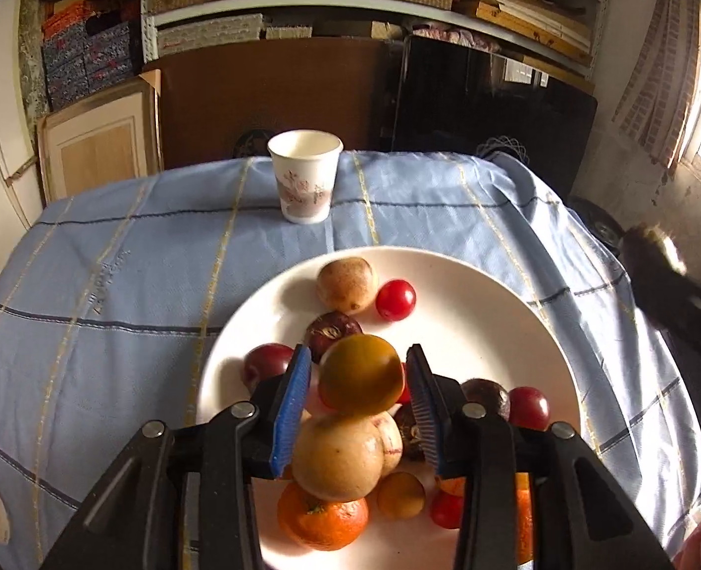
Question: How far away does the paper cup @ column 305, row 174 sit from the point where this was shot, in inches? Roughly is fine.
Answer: around 11 in

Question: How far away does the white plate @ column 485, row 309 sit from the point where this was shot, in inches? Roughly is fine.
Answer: around 9 in

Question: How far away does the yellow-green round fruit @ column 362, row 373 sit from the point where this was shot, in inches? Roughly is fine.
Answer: around 4 in

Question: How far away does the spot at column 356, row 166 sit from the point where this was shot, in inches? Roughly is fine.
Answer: around 15 in

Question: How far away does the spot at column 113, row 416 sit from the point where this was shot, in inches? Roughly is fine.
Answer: around 6 in

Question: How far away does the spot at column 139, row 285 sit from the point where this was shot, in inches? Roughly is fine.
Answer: around 10 in

